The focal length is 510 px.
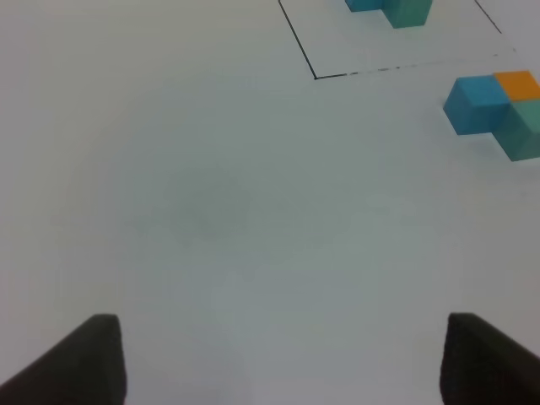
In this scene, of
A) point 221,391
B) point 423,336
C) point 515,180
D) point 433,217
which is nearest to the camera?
point 221,391

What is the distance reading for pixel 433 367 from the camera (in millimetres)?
349

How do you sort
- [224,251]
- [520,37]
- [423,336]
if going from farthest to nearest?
[520,37] > [224,251] > [423,336]

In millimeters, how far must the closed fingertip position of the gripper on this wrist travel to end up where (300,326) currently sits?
243

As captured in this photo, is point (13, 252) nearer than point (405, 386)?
No

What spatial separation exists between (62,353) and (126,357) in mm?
249

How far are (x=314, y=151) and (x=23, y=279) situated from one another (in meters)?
0.257

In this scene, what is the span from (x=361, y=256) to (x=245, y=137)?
15.6 centimetres

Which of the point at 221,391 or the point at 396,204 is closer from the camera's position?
the point at 221,391

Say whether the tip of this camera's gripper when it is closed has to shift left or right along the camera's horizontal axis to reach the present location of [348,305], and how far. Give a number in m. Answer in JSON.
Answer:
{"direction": "right", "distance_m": 0.050}

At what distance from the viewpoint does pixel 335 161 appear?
459mm

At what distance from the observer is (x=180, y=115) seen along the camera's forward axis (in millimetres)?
481

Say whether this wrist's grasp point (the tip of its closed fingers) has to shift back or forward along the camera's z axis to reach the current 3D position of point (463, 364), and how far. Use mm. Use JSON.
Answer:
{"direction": "back", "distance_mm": 18}

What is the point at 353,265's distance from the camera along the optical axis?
39.4 centimetres

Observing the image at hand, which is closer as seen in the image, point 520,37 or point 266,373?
point 266,373

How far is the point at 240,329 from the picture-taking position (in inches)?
13.95

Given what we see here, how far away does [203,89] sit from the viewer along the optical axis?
0.506 m

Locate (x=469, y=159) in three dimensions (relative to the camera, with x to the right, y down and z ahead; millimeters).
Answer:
(179, -43, 473)

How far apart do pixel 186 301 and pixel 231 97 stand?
0.732 ft

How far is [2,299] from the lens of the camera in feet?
1.156

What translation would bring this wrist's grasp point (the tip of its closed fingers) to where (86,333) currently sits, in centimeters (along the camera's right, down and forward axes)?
(-4.4, -0.3, -1.3)

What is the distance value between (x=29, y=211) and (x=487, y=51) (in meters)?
0.497

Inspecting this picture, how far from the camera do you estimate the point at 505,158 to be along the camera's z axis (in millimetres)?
476

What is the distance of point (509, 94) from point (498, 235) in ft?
0.458

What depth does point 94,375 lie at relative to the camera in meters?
0.110

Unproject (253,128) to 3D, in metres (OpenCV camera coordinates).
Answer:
(-0.020, -0.072, 0.477)

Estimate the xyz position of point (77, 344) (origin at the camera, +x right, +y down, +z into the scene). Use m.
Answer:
(-0.041, 0.029, 0.106)
